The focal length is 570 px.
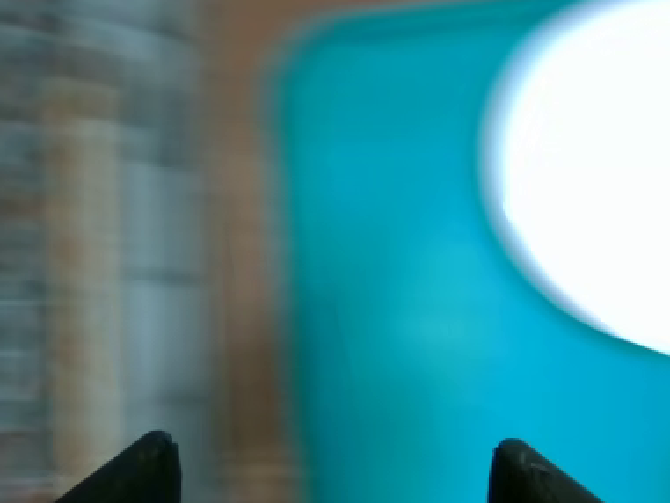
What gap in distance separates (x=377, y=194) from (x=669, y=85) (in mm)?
165

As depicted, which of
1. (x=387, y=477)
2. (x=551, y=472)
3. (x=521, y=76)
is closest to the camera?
(x=551, y=472)

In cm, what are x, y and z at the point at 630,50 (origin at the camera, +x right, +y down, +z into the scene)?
(15.6, -10.6, 30.0)

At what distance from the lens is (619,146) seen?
0.977 ft

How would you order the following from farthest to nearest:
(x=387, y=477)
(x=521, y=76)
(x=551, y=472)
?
(x=521, y=76), (x=387, y=477), (x=551, y=472)

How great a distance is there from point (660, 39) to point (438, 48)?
4.58 inches

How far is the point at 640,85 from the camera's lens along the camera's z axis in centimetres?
30.2

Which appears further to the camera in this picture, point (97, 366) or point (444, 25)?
point (444, 25)

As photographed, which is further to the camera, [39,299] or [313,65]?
[313,65]

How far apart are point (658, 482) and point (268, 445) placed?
195mm

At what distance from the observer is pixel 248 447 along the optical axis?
0.292 m

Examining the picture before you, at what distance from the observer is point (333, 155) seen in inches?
12.22

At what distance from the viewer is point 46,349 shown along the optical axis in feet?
0.950

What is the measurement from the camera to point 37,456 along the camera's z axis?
0.283m

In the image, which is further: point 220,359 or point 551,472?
point 220,359

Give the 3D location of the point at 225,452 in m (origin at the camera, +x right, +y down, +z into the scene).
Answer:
(-0.056, 0.104, 0.293)

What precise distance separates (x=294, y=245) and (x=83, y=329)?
4.58 inches

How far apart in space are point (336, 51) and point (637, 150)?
0.552ft

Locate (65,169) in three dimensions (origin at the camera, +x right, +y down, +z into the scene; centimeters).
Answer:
(-14.3, -4.3, 30.2)

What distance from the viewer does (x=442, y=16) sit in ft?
1.028

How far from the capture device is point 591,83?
0.301 meters

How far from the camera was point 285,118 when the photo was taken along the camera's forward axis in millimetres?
314

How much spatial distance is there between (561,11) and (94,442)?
333 millimetres
